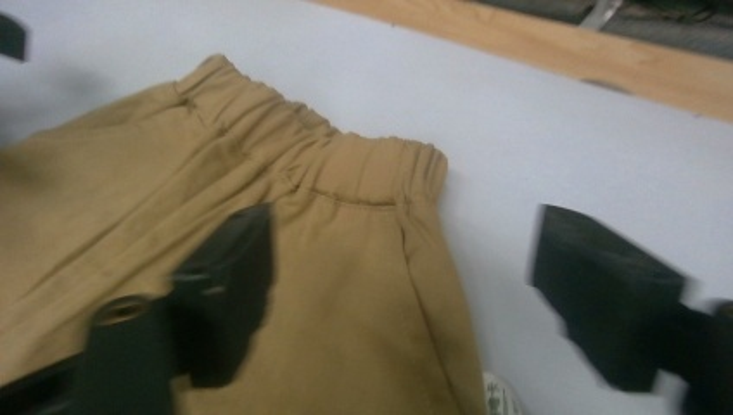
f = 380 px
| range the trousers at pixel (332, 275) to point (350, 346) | 30 mm. |
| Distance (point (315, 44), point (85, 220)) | 188 mm. |
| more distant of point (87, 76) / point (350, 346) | Point (87, 76). |
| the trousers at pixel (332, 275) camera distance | 156 mm. |
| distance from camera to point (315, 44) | 278 mm. |
